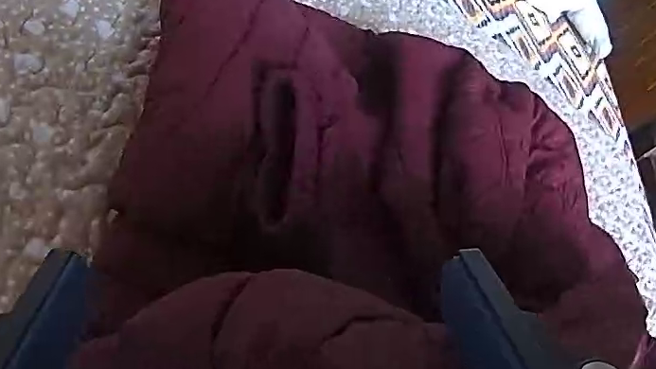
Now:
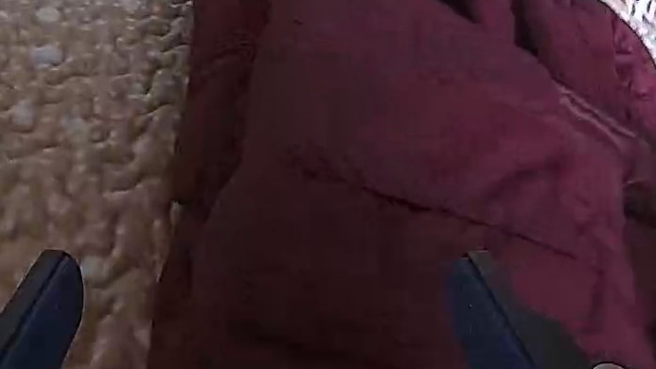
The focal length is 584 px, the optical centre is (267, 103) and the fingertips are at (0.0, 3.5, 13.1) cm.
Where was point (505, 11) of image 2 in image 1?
[433, 96]
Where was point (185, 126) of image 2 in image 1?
[132, 146]
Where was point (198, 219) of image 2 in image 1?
[129, 225]
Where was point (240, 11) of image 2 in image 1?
[200, 54]
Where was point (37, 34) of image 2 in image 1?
[22, 43]
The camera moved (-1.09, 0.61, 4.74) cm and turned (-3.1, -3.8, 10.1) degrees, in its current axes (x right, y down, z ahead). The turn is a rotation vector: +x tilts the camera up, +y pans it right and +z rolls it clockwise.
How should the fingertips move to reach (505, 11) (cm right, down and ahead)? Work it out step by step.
Same point in image 1: (433, 96)
Lens distortion: too large to triangulate
Depth by eye ≈ 32.6 cm
Right of the camera ≈ 14.3 cm
Down from the camera ≈ -5.5 cm
From the fingertips = (right, down, depth) − fingertips = (14.3, -5.5, 32.6) − (0.0, 3.5, 13.1) = (14.3, -9.0, 19.5) cm
Is that point where the fingertips would close? no
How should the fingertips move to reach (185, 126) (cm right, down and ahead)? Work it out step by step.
Same point in image 1: (132, 146)
Lens distortion: small
Corrected for the turn = (132, 146) rotated by (3.1, 3.8, -10.1) degrees = (179, 133)
Disparity in y = 133 − 126 = 7 px, too small to triangulate
Depth by eye ≈ 24.3 cm
Right of the camera = (x − centre x) × depth / focal length = (185 − 267) × 24.3 / 584 = -3.4 cm
Down from the camera = (y − centre y) × depth / focal length = (126 − 103) × 24.3 / 584 = 1.0 cm
From the fingertips = (right, down, depth) − fingertips = (-3.4, 1.0, 24.3) − (0.0, 3.5, 13.1) = (-3.4, -2.5, 11.2) cm
Is that point where the fingertips would close? no
